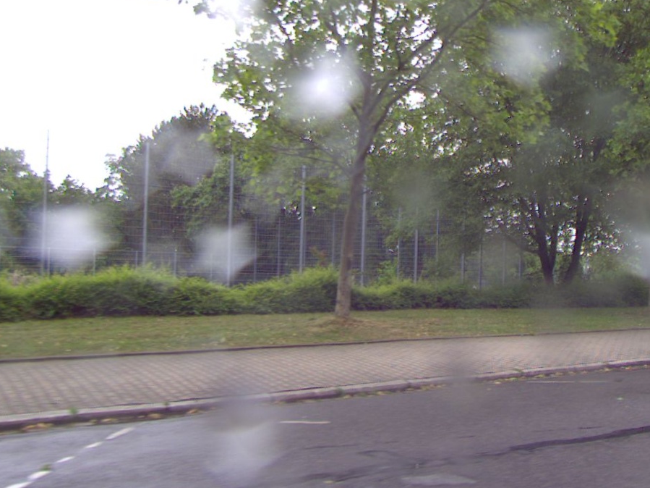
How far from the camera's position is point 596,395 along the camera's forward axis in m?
8.12

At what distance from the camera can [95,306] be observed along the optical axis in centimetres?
1507

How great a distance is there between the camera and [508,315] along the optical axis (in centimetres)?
1704

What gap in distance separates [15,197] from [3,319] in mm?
35333

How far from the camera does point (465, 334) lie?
549 inches

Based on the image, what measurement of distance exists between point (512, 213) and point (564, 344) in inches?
347

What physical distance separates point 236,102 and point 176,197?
33.4 metres

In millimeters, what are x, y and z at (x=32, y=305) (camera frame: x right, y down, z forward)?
(-5754, 1173, 14355)

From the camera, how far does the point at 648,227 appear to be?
22.8 m

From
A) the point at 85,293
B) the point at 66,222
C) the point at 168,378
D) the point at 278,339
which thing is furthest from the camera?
the point at 66,222

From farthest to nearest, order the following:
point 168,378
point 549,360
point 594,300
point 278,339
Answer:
point 594,300, point 278,339, point 549,360, point 168,378

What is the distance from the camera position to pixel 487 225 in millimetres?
21383

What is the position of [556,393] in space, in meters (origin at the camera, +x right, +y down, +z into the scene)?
(2.86, 1.76, 8.60)

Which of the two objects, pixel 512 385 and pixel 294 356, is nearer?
pixel 512 385

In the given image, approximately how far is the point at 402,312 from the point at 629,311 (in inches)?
272

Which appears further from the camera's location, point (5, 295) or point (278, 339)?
point (5, 295)

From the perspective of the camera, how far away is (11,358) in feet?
32.2

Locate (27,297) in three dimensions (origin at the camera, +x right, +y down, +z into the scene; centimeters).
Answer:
(-588, 104, 1446)

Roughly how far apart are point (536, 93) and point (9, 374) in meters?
8.04

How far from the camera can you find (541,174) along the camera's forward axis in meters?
19.3

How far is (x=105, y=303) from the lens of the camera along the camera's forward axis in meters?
15.2

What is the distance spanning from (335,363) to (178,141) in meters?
47.3

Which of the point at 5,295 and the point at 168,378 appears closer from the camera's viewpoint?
the point at 168,378
